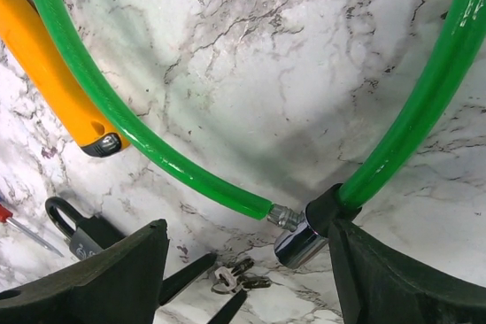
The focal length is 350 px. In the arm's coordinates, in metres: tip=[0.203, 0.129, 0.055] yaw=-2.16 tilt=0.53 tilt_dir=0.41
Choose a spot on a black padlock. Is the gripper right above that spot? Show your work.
Black padlock: at (93, 235)
Spot straight below the gripper: (290, 176)
Gap right in the picture ≈ -0.159 m
Gap up in the picture ≈ -0.086 m
Picture right, in the arm's axes = (cos(yaw), sin(yaw)) = (cos(-2.16), sin(-2.16)) = (-0.556, -0.831)
Picture up, in the arm's axes = (-sin(yaw), cos(yaw)) = (0.831, -0.556)
Move = gap right · picture right + gap up · picture up = -0.159 · (-0.556, -0.831) + (-0.086) · (0.831, -0.556) = (0.017, 0.180) m
New position = tip + move = (0.203, 0.129) + (0.017, 0.180) = (0.220, 0.309) m
Distance to move = √(0.017² + 0.180²) = 0.181 m
Lined up (within 0.02 m)? 0.181 ≥ 0.02, so no
